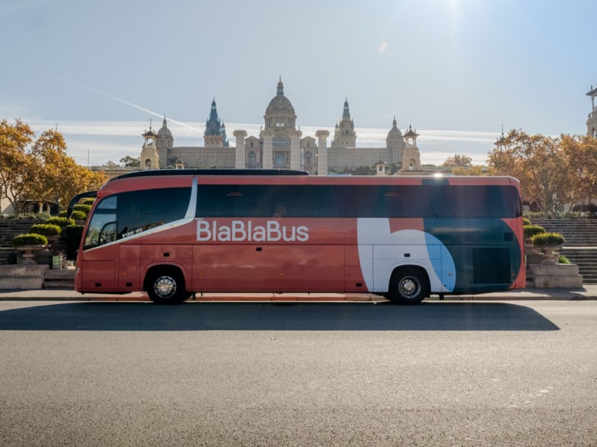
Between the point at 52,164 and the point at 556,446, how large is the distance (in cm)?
4373

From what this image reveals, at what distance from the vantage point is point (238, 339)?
26.3ft

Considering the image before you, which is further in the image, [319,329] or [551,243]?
[551,243]

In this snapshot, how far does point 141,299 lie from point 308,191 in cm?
556

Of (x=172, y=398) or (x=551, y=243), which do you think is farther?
(x=551, y=243)

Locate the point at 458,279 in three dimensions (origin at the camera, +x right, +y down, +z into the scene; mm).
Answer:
(4078, 1420, 12995)

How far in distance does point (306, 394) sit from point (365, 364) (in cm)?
146

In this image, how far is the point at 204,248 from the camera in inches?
509

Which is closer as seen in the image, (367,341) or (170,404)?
(170,404)

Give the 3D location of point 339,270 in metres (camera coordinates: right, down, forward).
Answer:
(1.05, 1.19, 12.94)

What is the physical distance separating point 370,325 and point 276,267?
3996mm

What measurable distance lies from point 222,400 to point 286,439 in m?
1.14

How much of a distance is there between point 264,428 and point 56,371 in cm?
313

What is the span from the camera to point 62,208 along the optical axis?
48439mm

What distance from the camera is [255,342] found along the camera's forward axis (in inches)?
305

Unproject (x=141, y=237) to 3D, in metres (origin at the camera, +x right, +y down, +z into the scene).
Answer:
(-3.99, 0.35, 12.86)

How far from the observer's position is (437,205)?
43.1 ft

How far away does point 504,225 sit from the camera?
517 inches

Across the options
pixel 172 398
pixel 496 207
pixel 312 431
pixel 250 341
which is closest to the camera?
pixel 312 431

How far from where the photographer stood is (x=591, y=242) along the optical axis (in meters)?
30.0

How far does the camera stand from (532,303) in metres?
13.5

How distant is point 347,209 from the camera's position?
43.1 feet

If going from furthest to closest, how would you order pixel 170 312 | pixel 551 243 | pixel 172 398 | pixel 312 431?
pixel 551 243
pixel 170 312
pixel 172 398
pixel 312 431
